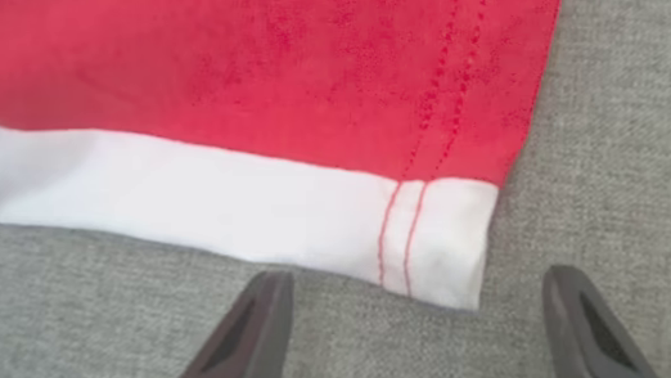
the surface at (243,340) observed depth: 94 mm
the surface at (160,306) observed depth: 124 mm
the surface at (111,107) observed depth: 134 mm
